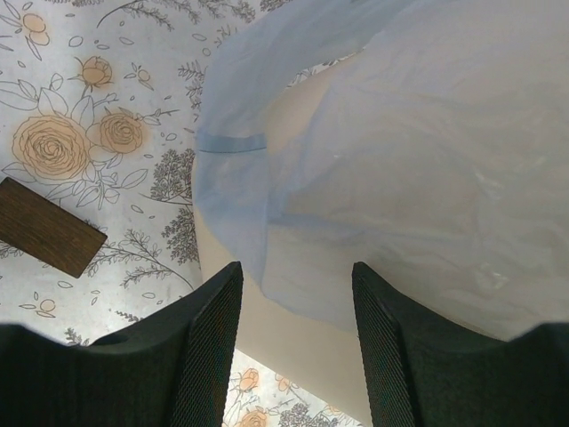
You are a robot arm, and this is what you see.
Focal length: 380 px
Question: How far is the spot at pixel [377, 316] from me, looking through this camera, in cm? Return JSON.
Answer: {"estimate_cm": 9.8}

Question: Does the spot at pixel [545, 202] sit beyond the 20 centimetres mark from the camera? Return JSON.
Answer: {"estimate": false}

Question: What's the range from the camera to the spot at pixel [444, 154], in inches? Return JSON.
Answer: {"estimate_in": 4.5}

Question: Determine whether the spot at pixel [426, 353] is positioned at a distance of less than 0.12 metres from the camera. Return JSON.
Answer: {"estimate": true}

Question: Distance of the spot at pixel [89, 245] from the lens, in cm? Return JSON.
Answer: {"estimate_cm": 23.0}

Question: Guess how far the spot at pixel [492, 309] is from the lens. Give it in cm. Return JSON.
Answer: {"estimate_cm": 10.8}

